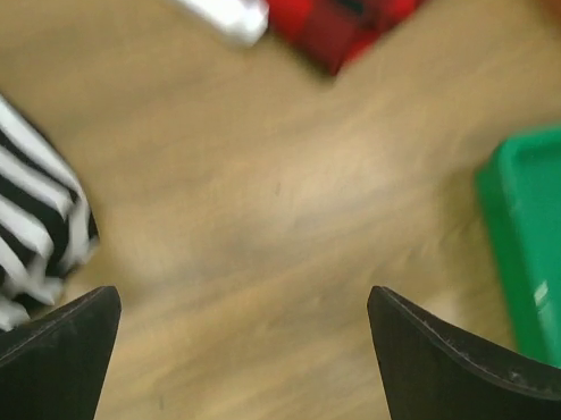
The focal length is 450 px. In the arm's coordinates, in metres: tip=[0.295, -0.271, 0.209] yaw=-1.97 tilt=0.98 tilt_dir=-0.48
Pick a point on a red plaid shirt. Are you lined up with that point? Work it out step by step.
Red plaid shirt: pixel (331, 9)
Spot straight below the gripper: (224, 292)
Error right in the picture ≈ 0.074 m
Error up in the picture ≈ 0.204 m
Picture right, in the arm's axes = (cos(yaw), sin(yaw)) = (cos(-1.97), sin(-1.97)) = (-0.389, -0.921)
Picture up, in the arm's axes = (-sin(yaw), cos(yaw)) = (0.921, -0.389)
Move = error right × picture right + error up × picture up = 0.074 × (-0.389, -0.921) + 0.204 × (0.921, -0.389) = (0.159, -0.148) m
Goal = tip + move = (0.295, -0.271) + (0.159, -0.148) = (0.454, -0.419) m
Distance to move = √(0.159² + (-0.148)²) = 0.217 m
Lined up (within 0.02 m)? 0.217 ≥ 0.02, so no
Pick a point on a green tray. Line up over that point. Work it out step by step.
Green tray: pixel (547, 186)
Spot straight below the gripper: (224, 292)
Error right in the picture ≈ 0.264 m
Error up in the picture ≈ 0.085 m
Picture right, in the arm's axes = (cos(yaw), sin(yaw)) = (cos(-1.97), sin(-1.97)) = (-0.389, -0.921)
Picture up, in the arm's axes = (-sin(yaw), cos(yaw)) = (0.921, -0.389)
Move = error right × picture right + error up × picture up = 0.264 × (-0.389, -0.921) + 0.085 × (0.921, -0.389) = (-0.024, -0.276) m
Goal = tip + move = (0.295, -0.271) + (-0.024, -0.276) = (0.271, -0.547) m
Distance to move = √((-0.024)² + (-0.276)²) = 0.277 m
Lined up before moving (within 0.02 m)? 0.277 ≥ 0.02, so no
